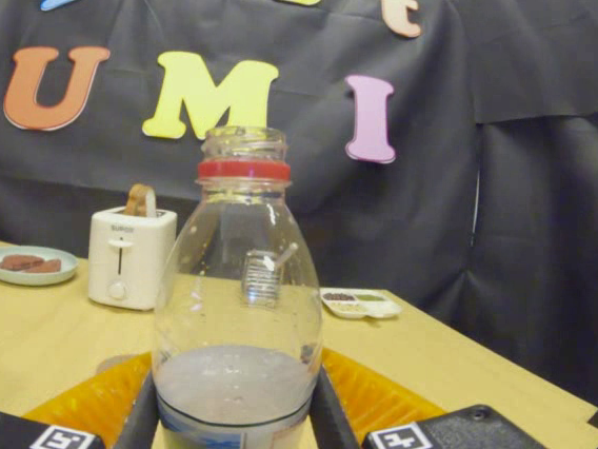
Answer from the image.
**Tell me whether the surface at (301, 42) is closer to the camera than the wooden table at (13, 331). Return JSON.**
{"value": false}

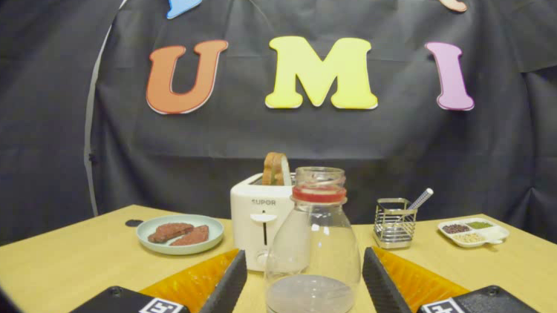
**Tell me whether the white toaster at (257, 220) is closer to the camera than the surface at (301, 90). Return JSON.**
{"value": true}

